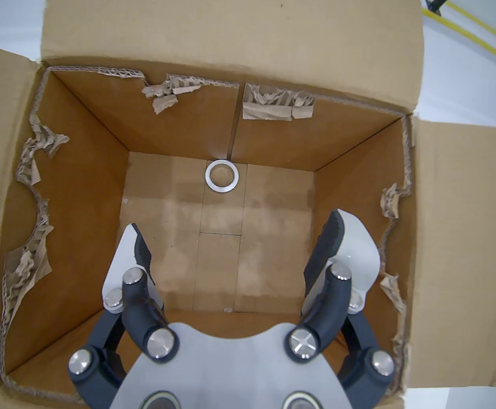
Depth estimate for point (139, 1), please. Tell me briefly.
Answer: Maybe 0.127 meters.
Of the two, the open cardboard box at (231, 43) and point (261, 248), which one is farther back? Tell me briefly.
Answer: Looks like point (261, 248).
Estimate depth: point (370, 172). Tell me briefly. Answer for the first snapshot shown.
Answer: Roughly 0.196 meters.
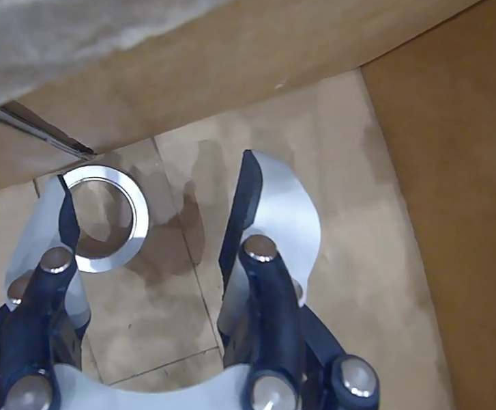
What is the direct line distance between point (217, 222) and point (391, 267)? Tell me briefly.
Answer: Close to 0.092 meters.
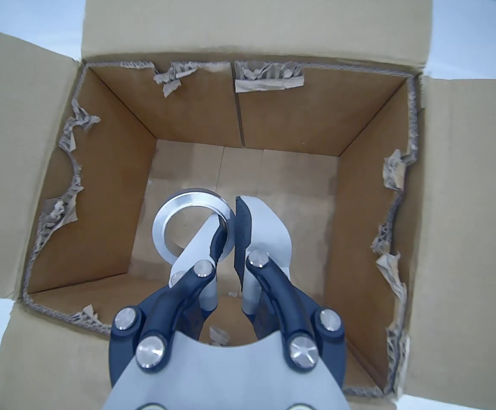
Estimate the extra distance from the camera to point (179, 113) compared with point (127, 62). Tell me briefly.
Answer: It's 0.066 meters deeper.
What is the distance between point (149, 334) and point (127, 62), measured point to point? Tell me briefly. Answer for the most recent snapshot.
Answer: My estimate is 0.227 meters.
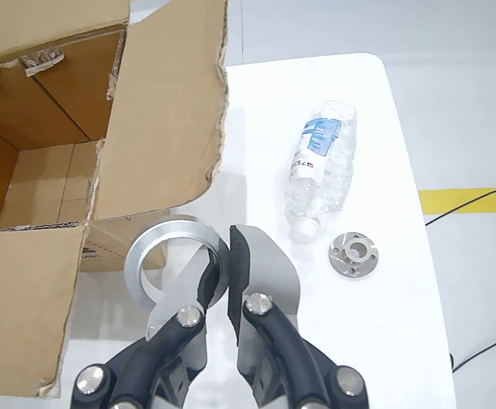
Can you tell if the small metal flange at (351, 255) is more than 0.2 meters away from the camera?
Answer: Yep.
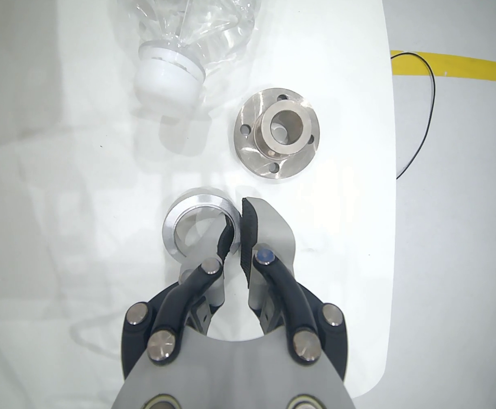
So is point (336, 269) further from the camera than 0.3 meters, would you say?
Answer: Nope.
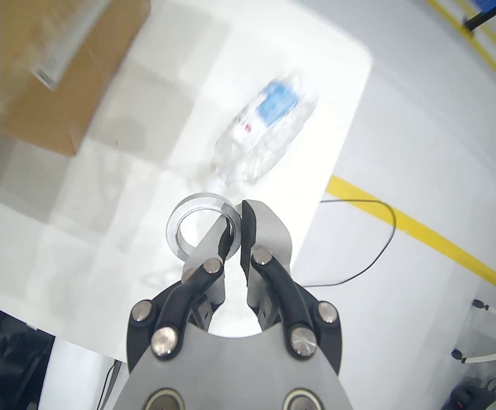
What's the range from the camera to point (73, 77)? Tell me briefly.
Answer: Around 0.174 meters.
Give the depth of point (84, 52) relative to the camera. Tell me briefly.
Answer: Close to 0.173 meters.
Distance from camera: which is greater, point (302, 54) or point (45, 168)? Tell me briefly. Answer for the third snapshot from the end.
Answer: Looks like point (302, 54).
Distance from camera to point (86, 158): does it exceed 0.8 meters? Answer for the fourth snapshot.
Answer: Nope.
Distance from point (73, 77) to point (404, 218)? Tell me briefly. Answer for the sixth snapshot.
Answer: My estimate is 1.423 meters.
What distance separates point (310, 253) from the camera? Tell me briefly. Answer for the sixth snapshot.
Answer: It's roughly 0.946 meters from the lens.
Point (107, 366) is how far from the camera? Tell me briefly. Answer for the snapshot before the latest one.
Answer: Its depth is about 0.147 meters.
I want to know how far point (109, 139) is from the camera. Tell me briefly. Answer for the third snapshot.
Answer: 0.233 meters or so.
